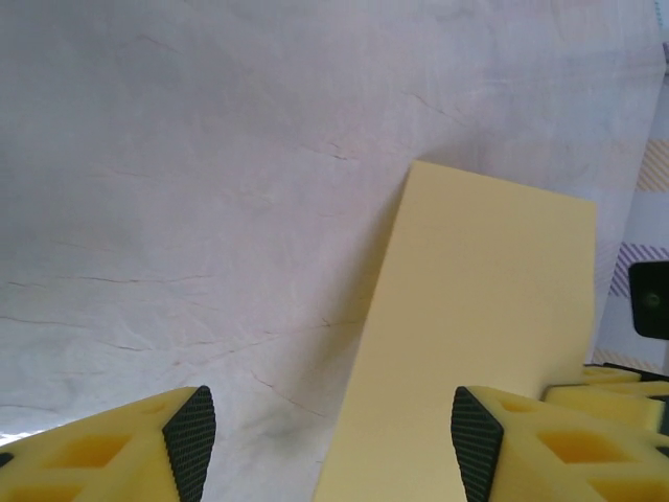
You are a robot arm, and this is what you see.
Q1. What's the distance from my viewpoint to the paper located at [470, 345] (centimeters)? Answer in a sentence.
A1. The z-distance from the camera to the paper located at [470, 345] is 18.0 cm.

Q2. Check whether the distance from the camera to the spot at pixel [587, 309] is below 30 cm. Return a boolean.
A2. true

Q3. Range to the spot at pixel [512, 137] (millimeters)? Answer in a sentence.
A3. Along the camera's viewing axis, the spot at pixel [512, 137] is 304 mm out.

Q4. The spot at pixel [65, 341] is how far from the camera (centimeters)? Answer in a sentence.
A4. The spot at pixel [65, 341] has a depth from the camera of 12.3 cm.

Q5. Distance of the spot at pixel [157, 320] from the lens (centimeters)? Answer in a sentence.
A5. Along the camera's viewing axis, the spot at pixel [157, 320] is 14.2 cm out.

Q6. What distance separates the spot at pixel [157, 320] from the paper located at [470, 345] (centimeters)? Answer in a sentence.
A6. The real-world distance between the spot at pixel [157, 320] and the paper located at [470, 345] is approximately 12.9 cm.

